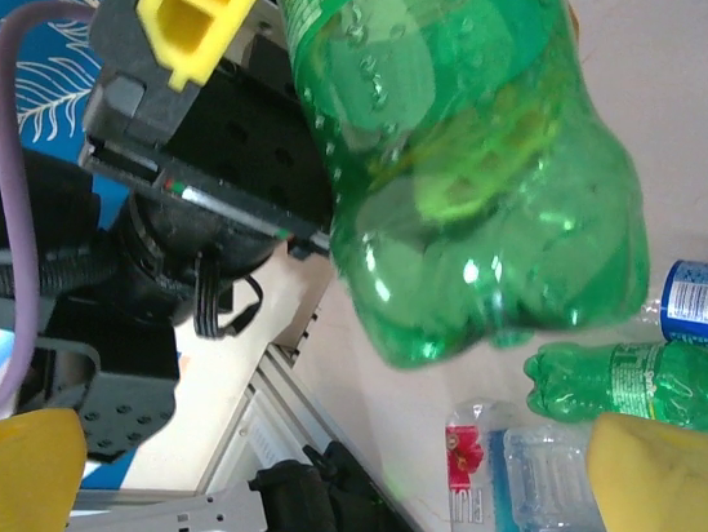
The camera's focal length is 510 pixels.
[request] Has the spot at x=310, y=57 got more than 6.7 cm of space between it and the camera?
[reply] yes
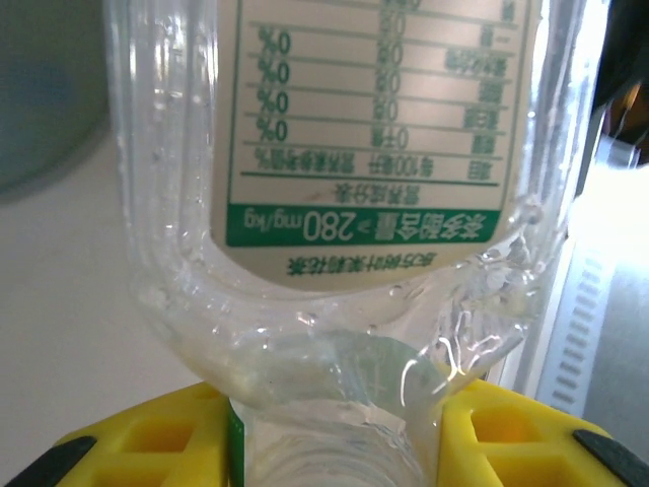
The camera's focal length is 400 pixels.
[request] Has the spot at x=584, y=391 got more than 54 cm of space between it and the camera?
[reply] no
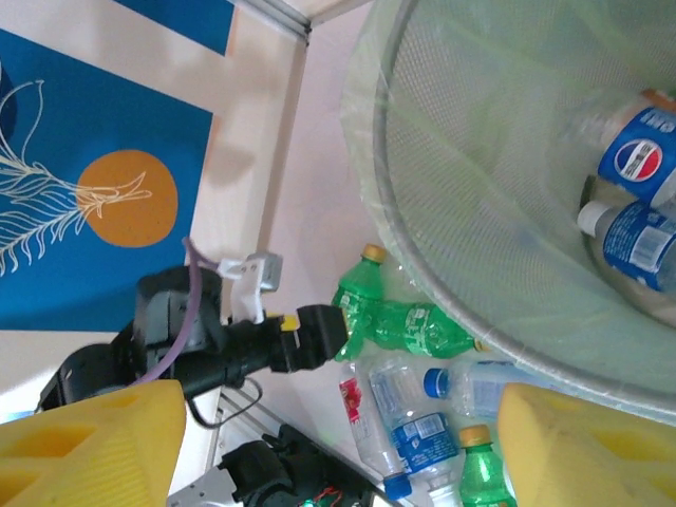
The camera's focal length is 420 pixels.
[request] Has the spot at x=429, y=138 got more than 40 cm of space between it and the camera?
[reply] no
